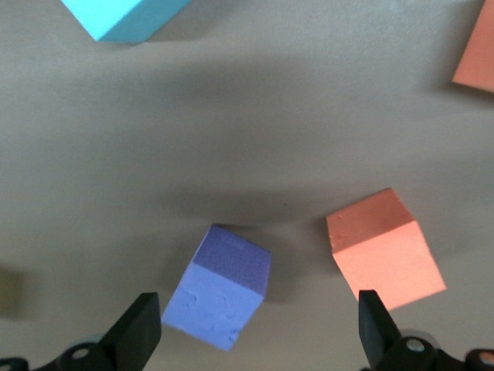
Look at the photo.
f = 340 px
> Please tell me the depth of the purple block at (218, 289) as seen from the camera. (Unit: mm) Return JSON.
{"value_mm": 247}
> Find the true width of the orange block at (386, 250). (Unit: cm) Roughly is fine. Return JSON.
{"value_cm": 6}
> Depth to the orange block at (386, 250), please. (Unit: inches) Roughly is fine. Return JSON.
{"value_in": 9}
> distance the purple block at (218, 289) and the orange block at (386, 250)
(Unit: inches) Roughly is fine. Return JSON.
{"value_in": 5}
